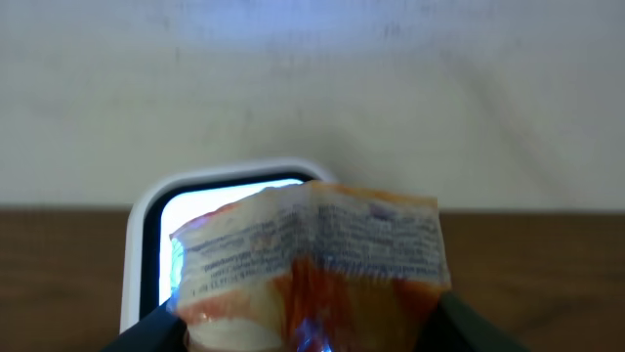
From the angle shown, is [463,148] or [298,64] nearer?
[298,64]

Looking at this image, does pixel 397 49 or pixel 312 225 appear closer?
pixel 312 225

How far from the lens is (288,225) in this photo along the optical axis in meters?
0.067

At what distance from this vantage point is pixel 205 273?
0.063 m

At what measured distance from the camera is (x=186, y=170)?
203 millimetres

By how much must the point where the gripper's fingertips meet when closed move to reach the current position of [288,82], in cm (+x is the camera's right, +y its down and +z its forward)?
(-1.0, -8.1, 6.5)

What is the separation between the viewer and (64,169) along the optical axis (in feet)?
0.666

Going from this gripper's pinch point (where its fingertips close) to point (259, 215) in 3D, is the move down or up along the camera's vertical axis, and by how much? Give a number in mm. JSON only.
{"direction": "up", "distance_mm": 26}

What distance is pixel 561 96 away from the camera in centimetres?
16.7

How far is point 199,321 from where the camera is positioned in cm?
6.1

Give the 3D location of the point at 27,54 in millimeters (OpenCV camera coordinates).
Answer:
(-134, -57, 149)

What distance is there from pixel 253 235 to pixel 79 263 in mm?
202

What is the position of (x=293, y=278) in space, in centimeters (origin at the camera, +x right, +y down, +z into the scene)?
(-0.3, 2.1, 6.4)

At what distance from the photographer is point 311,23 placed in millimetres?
141

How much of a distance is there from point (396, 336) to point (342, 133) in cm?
12.9

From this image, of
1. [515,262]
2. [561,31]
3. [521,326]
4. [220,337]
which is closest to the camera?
[220,337]

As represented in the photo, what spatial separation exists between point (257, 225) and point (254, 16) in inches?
4.29

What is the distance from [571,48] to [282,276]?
0.175 m

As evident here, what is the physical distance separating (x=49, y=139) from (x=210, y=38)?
0.123 meters

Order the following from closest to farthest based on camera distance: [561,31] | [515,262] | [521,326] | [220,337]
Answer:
[220,337], [561,31], [521,326], [515,262]

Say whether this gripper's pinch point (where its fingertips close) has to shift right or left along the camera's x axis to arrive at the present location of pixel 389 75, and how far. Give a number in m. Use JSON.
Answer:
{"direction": "right", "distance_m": 0.040}

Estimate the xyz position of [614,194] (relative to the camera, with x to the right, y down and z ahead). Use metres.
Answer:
(0.215, 0.014, 0.221)

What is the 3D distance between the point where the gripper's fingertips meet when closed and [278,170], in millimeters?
58

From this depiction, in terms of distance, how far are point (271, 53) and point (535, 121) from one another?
151mm

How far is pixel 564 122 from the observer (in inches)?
7.02

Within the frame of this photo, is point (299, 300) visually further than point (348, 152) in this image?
No

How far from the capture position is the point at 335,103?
0.555 feet
